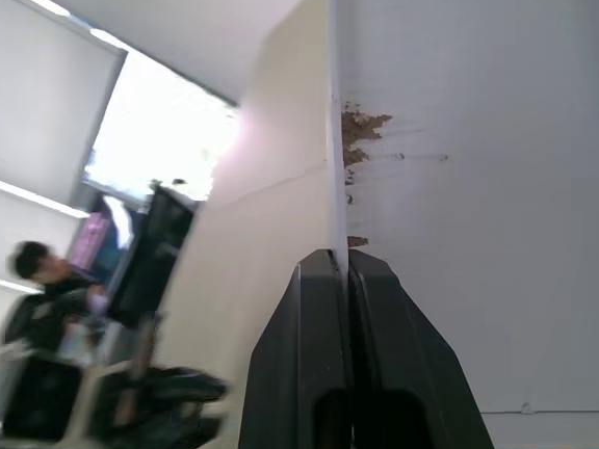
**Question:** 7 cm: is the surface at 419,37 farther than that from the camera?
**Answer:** Yes

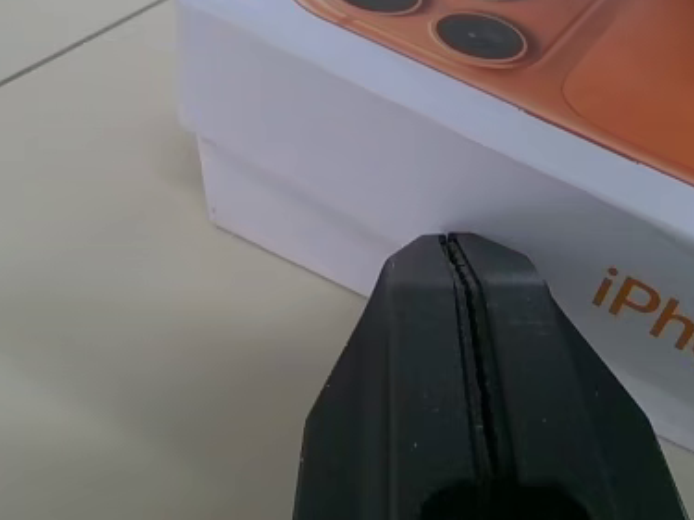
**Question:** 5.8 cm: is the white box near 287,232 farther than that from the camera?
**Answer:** Yes

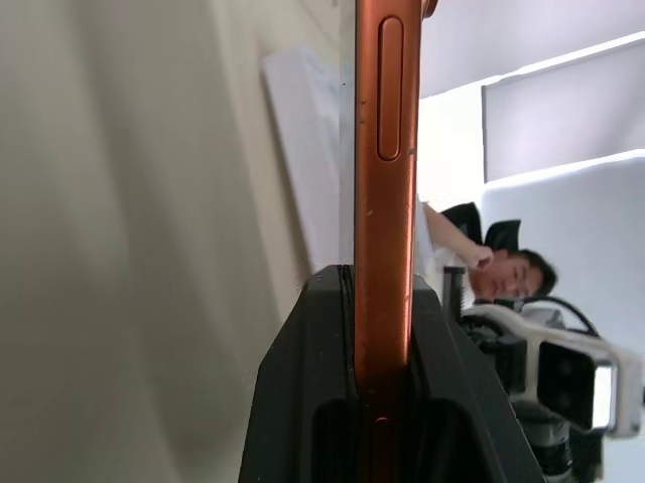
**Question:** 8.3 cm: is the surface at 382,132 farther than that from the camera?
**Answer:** No

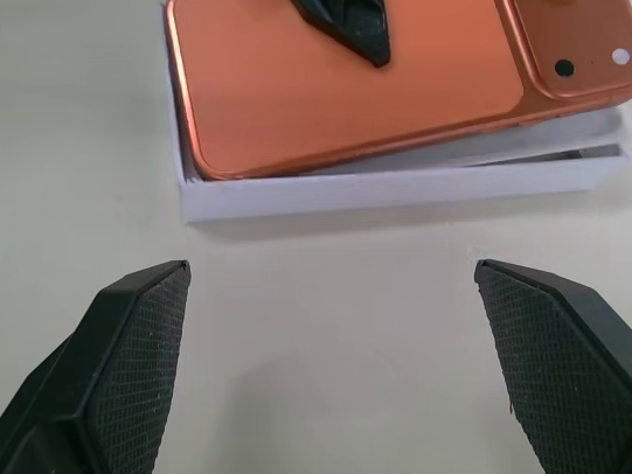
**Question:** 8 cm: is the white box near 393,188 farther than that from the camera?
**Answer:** Yes

